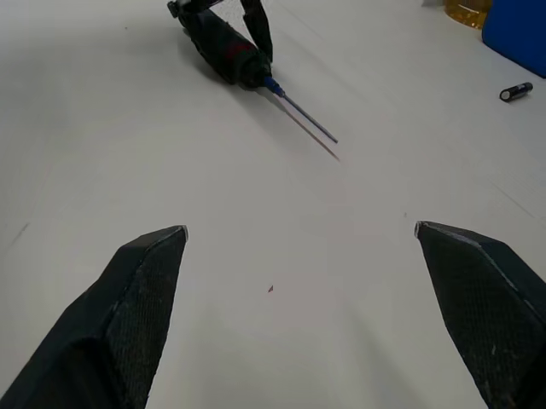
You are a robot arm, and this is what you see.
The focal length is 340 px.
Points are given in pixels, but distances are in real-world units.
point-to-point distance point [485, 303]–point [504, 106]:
15 in
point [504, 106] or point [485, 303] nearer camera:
point [485, 303]
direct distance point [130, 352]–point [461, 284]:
3 in
